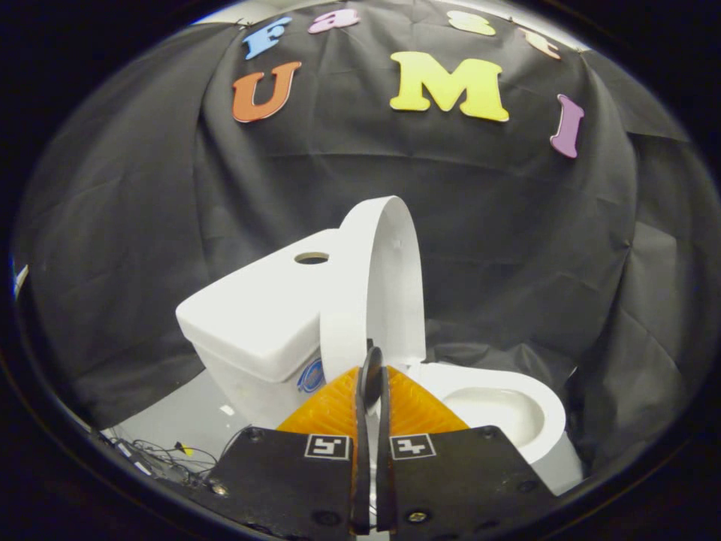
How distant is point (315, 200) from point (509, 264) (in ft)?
2.666

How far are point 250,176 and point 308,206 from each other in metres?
0.300

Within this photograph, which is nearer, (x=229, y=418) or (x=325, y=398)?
(x=325, y=398)

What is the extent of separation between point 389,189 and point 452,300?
568mm

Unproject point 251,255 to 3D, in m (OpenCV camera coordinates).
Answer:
(-0.490, -0.077, 1.013)

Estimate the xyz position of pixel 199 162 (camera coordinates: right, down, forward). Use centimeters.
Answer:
(-75.6, -57.0, 81.5)

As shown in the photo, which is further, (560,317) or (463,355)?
(463,355)

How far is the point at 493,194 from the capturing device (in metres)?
0.714

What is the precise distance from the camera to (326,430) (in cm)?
7.6

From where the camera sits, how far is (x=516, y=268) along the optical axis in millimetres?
820

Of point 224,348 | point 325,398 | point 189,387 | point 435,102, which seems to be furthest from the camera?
point 189,387

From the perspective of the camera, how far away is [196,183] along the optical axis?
0.848m

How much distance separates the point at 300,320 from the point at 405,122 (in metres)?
0.807

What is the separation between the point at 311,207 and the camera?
901 mm

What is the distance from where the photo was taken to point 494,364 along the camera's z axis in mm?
956

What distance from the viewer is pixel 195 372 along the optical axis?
84.7 centimetres

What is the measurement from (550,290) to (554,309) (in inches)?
4.31

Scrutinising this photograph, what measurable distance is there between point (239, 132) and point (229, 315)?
3.441ft

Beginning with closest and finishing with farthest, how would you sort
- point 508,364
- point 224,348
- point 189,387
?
1. point 224,348
2. point 189,387
3. point 508,364

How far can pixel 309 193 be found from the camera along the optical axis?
875 mm

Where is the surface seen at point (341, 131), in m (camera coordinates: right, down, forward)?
(-0.077, -0.569, 0.724)

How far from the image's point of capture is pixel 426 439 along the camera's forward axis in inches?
2.40

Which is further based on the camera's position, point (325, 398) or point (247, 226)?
point (247, 226)
